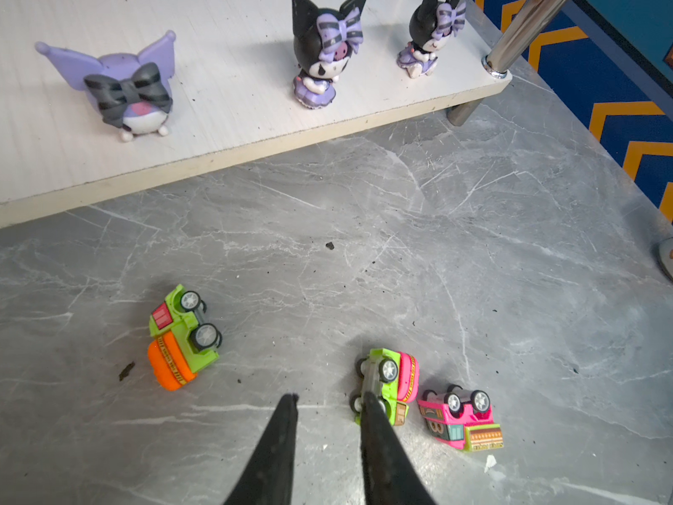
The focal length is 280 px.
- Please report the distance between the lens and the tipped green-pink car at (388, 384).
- 186 mm
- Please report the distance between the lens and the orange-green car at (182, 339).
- 162 mm
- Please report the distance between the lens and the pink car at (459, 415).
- 193 mm
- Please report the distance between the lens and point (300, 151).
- 268 mm
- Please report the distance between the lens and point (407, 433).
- 205 mm
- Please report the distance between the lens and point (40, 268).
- 173 mm
